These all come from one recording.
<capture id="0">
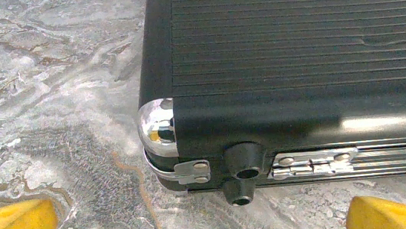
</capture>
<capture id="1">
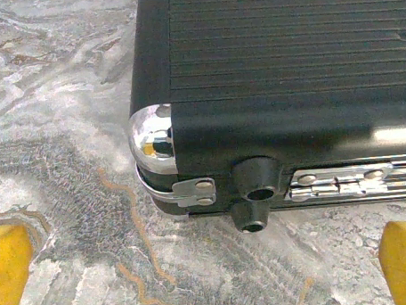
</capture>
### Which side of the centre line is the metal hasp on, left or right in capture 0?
right

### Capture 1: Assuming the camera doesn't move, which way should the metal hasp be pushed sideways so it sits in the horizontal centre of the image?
left

